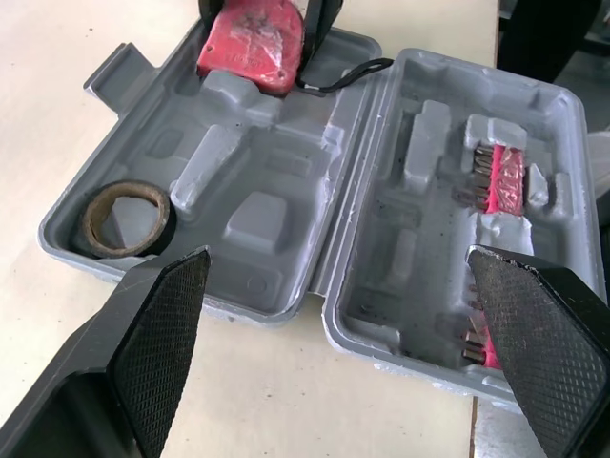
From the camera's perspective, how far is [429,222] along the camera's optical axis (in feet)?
0.64

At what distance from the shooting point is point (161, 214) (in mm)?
176

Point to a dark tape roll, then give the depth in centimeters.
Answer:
(123, 218), 18.0 centimeters

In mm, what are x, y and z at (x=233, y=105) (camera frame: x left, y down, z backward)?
(41, -72, -219)

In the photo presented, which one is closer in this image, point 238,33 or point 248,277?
point 248,277

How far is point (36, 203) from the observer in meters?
0.19

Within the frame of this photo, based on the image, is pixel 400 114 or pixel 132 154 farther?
pixel 400 114

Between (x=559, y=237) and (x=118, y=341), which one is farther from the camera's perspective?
(x=559, y=237)

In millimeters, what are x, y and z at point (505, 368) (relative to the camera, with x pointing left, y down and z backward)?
(-46, 32, -84)

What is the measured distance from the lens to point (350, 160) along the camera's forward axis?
201 millimetres

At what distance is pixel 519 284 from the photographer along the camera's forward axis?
0.258ft

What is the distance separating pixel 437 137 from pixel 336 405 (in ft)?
0.49

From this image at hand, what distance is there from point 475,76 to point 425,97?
0.03 m

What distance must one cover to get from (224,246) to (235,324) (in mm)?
39

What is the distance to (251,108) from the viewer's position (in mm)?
219

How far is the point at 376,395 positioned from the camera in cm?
15.5

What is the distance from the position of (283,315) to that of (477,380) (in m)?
0.08

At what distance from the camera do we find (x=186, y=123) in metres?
0.22
